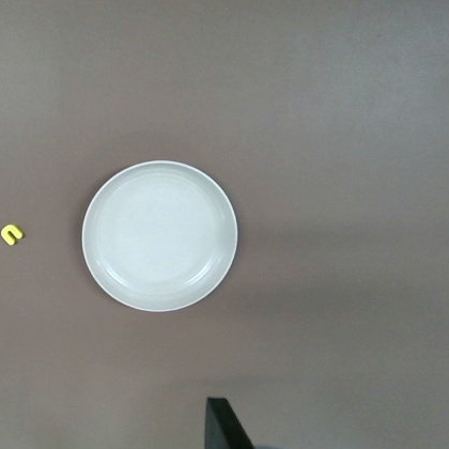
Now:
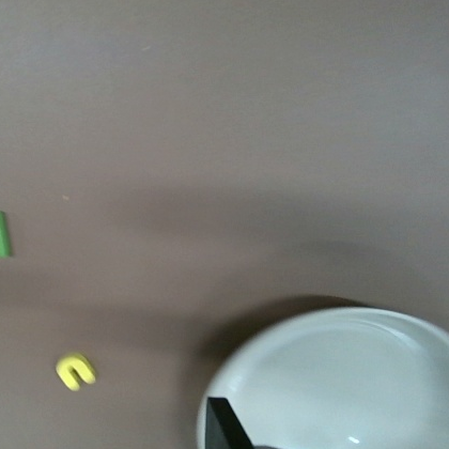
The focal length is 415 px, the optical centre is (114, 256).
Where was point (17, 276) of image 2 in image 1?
out of view
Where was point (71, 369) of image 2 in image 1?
[8, 232]
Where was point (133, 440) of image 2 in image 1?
[53, 275]
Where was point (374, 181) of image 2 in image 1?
[144, 94]
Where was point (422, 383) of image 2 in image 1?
[203, 205]
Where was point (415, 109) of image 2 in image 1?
[153, 54]
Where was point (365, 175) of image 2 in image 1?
[138, 92]
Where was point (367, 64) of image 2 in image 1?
[122, 35]
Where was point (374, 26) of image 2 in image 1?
[120, 16]
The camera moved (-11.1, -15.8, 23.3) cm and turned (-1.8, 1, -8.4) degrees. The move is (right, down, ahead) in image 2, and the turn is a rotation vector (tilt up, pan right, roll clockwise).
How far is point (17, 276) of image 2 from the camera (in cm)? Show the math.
Match in image 1: out of view, so can't triangulate
Estimated depth ≈ 30.1 cm
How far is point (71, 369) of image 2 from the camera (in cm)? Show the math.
Match in image 1: (8, 232)
Lens distortion: small
Without the rotation = (8, 232) rotated by (1.8, -1, 8.4) degrees = (6, 203)
Shift in y = 203 - 369 = -166 px
Pixels from centre = 203 - 256 = -53 px
Depth = (focal length · move down - pixels from centre · move ahead) / shift = (415 · (-15.8) - (-53) · 23.3) / (-166) = (-6557 - (-1234.9)) / (-166) = -5322.1 / (-166) = 32.1 cm
